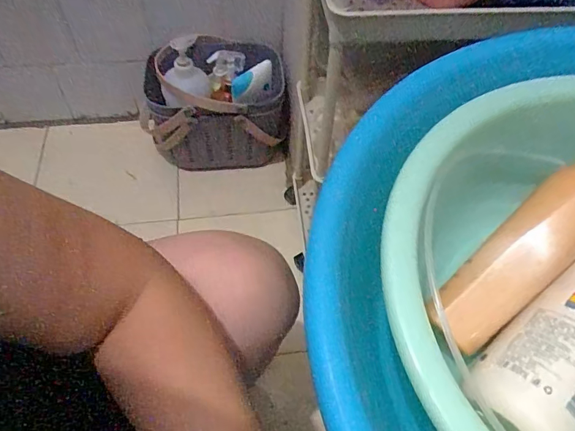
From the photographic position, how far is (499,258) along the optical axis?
328 mm

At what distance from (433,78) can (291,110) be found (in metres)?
0.446

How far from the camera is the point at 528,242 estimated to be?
0.325m

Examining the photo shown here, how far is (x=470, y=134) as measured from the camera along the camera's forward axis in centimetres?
35.3

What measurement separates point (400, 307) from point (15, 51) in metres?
0.930

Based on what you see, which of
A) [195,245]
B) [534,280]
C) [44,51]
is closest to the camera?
[534,280]

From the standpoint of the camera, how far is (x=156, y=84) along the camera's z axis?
0.822 metres

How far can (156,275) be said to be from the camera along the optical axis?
316mm

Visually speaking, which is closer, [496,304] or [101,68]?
[496,304]

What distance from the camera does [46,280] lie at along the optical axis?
10.77 inches

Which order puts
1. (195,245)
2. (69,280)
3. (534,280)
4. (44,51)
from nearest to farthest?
(69,280) < (534,280) < (195,245) < (44,51)

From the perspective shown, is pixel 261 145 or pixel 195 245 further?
pixel 261 145

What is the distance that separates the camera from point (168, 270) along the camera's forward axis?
32.4 cm

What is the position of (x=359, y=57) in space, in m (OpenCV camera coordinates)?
(0.077, -0.168, 0.456)

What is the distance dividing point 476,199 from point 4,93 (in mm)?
1014

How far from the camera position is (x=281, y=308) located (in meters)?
0.381

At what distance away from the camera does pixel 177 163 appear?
3.130 ft

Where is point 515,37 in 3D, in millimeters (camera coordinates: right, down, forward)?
(192, -150, 359)

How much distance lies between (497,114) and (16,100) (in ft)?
3.309

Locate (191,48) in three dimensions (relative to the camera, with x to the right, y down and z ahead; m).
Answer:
(-0.181, -0.318, 0.810)

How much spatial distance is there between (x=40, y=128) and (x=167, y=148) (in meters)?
0.310

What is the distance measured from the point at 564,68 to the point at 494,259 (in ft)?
0.617

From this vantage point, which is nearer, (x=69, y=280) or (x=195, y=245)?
(x=69, y=280)
